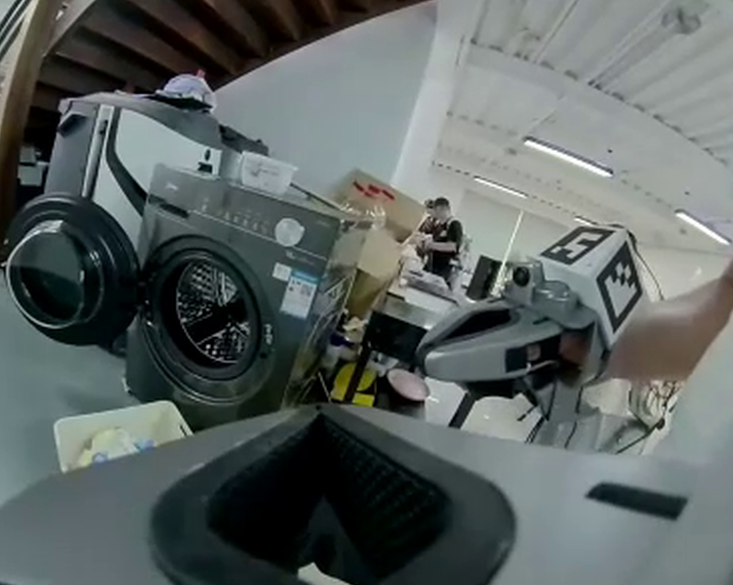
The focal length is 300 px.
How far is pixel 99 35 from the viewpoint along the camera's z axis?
0.89m

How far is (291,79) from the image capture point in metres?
1.86

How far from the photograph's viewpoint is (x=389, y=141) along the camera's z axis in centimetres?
196.9

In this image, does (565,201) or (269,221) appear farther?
(565,201)

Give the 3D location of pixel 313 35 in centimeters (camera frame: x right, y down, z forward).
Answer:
(-32.1, -186.2, 170.0)

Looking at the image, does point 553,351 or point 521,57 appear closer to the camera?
point 553,351

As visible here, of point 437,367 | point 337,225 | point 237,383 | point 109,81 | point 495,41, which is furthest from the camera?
point 495,41

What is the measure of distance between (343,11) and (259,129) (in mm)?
1105

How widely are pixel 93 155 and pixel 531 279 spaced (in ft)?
4.50

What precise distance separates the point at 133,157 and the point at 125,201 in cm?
17.0

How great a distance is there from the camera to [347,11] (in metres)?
1.63

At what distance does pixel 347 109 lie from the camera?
1910mm

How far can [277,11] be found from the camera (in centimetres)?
133.0

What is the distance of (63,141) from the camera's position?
75.9 cm

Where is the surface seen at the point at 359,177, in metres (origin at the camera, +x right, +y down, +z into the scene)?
(-0.034, -0.803, 2.020)

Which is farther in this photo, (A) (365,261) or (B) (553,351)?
(A) (365,261)

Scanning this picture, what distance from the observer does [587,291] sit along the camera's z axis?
0.707 feet

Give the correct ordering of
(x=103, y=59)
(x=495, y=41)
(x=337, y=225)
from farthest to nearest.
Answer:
(x=495, y=41) → (x=103, y=59) → (x=337, y=225)

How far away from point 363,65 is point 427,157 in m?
1.20

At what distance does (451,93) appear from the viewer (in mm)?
2548

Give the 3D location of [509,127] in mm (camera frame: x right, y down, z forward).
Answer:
(2043, -2181, 3676)

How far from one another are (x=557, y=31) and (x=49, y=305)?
3255 mm
